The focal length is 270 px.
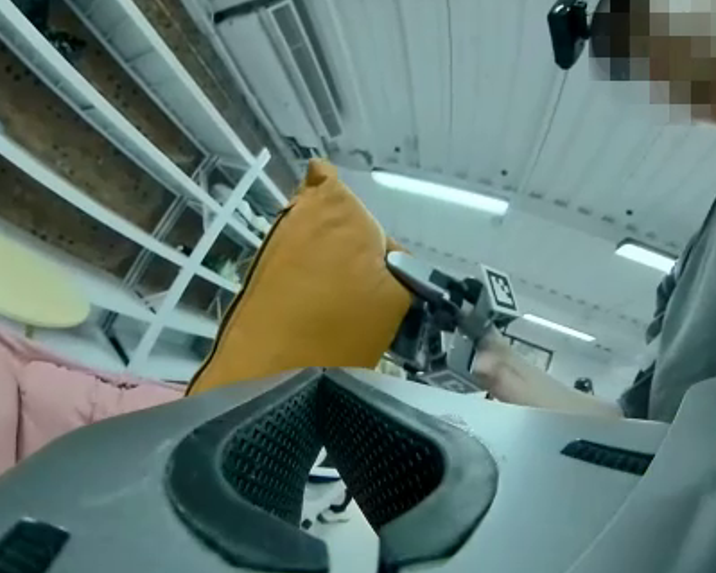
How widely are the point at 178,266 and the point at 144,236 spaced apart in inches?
37.38

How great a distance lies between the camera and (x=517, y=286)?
409.6 cm

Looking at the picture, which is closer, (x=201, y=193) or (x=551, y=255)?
(x=201, y=193)

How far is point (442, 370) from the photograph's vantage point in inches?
12.07

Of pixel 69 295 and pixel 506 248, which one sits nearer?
pixel 69 295

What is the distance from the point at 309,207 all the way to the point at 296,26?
2.025 m

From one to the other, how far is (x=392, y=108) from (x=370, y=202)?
1833 millimetres

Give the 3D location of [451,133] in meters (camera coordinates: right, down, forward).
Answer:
(0.844, -1.277, 2.070)

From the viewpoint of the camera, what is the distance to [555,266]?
3.273 metres

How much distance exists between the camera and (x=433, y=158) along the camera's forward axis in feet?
8.075

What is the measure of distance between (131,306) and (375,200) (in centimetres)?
321.0

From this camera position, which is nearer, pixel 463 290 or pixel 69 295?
pixel 463 290

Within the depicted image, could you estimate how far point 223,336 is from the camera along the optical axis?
20.9cm

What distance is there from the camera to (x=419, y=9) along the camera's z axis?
1.145 metres

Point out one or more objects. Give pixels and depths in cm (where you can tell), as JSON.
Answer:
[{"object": "pillow", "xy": [311, 281], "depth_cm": 23.2}, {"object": "seat", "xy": [4, 396]}]

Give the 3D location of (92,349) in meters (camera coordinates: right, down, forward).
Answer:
(-1.732, 0.511, 1.318)

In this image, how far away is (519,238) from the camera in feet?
10.095

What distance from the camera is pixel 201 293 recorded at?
2.615m
